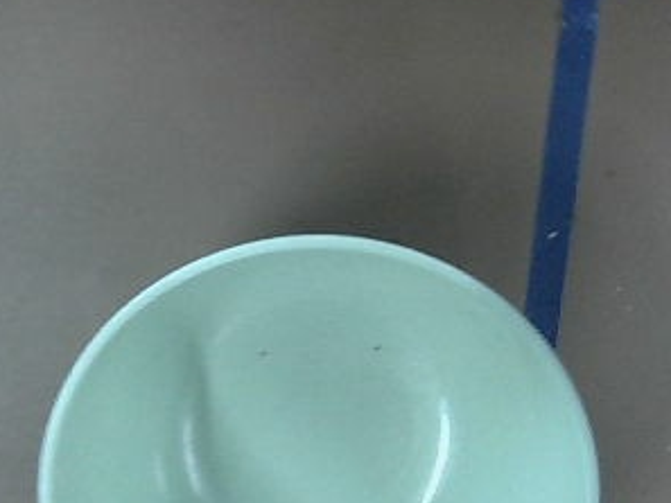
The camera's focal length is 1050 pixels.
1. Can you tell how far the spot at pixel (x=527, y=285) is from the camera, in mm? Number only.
293
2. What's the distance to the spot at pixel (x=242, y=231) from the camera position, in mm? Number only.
291
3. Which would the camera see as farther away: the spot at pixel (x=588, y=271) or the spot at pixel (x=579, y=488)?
spot at pixel (x=588, y=271)
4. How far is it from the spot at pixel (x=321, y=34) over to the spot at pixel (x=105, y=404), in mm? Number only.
112
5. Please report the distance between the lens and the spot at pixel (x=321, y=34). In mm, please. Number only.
279
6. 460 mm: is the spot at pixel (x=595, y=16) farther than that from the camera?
no
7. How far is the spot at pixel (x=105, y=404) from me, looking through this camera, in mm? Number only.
262
